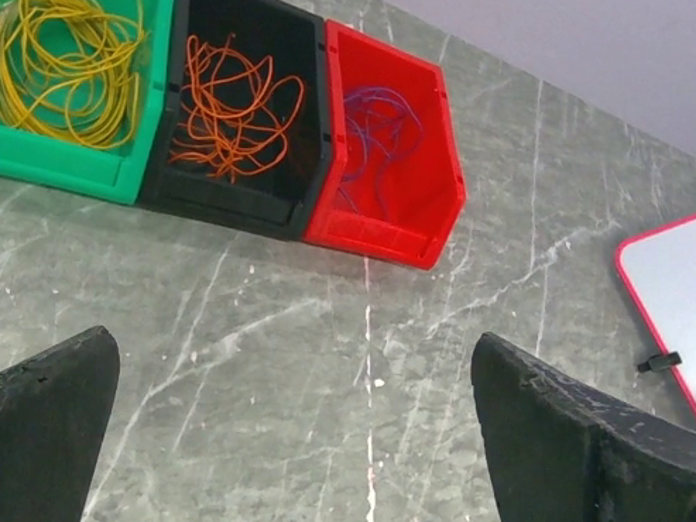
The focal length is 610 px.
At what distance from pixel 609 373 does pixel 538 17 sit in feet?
1.351

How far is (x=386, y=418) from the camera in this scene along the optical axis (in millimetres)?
454

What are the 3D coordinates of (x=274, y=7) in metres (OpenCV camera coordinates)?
(-0.057, -0.196, 0.469)

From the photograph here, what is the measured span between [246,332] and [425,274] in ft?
0.603

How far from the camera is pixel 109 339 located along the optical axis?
0.465ft

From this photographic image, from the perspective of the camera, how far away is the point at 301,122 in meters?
0.466

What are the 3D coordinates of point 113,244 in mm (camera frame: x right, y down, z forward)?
(-157, -11, 401)

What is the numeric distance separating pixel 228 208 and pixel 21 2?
0.618ft

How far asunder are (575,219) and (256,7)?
1.403 ft

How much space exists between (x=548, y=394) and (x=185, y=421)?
12.45 inches

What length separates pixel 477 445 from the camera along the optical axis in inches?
19.22

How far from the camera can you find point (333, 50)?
1.576 feet

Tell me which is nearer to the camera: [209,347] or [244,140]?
[209,347]

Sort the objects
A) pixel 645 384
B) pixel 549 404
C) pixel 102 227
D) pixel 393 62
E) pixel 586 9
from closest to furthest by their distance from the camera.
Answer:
pixel 549 404, pixel 102 227, pixel 393 62, pixel 645 384, pixel 586 9

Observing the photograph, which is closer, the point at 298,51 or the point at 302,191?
the point at 302,191

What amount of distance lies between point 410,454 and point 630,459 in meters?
0.395

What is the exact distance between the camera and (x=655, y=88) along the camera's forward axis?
0.822 meters

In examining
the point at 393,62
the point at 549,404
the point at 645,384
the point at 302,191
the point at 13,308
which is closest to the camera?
the point at 549,404

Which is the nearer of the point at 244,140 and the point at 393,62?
the point at 244,140

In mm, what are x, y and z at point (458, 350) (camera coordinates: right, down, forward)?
(92, 76, 520)

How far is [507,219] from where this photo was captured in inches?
24.99

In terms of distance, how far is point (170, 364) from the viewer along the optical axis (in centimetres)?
38.6

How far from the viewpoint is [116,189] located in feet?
1.254
